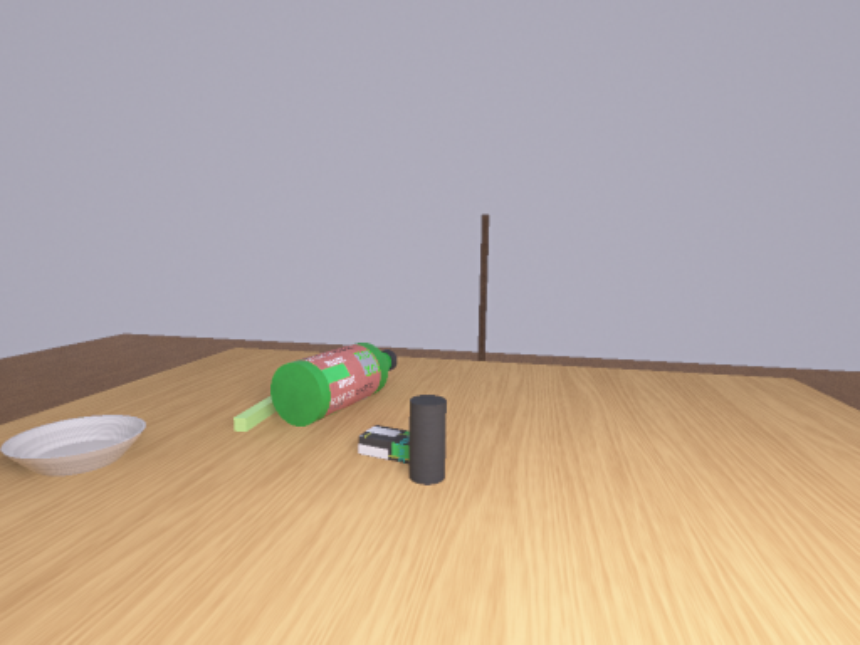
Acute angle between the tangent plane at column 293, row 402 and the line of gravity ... 0 degrees
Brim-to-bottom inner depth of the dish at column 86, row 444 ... 0.019 metres
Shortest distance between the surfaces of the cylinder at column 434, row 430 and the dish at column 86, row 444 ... 0.240 metres
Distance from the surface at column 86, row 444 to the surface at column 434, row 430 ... 0.330 metres
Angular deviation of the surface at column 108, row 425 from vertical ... 39 degrees
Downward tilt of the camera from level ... 8 degrees
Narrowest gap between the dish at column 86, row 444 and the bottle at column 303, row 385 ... 0.120 metres
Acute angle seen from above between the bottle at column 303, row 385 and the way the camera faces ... 26 degrees
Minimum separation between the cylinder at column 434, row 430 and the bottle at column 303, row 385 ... 0.132 metres
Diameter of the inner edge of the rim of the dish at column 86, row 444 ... 0.098 metres
